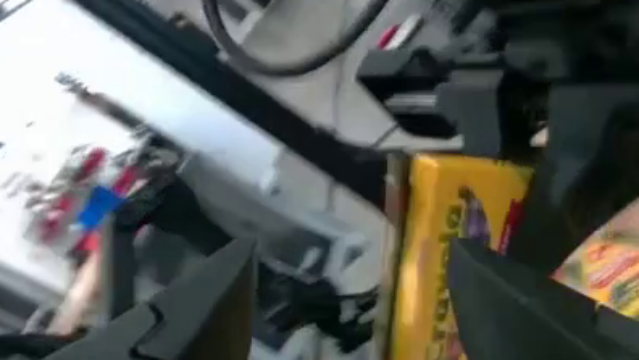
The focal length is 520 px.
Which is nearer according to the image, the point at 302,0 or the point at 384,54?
the point at 384,54

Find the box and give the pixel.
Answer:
(442, 278)

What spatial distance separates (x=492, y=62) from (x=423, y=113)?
2.04 inches

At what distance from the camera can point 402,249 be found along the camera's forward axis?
0.534 feet

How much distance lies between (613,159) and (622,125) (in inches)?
0.47

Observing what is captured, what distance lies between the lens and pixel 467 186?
0.552 ft

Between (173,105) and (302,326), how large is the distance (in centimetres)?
358.3

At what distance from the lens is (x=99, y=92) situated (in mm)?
3903

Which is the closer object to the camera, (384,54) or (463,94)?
(463,94)

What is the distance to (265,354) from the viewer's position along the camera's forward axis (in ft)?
5.677

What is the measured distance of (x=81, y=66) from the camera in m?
3.842

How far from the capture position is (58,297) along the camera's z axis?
3.787m

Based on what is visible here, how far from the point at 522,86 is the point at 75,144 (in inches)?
162.57

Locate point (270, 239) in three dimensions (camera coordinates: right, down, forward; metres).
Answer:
(-0.172, 0.206, 1.821)

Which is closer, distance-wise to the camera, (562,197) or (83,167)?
(562,197)

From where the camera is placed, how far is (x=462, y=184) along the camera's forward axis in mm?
167

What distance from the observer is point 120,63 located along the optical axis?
3935 mm

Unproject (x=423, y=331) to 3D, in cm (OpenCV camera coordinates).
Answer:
(3.2, 4.7, 16.3)
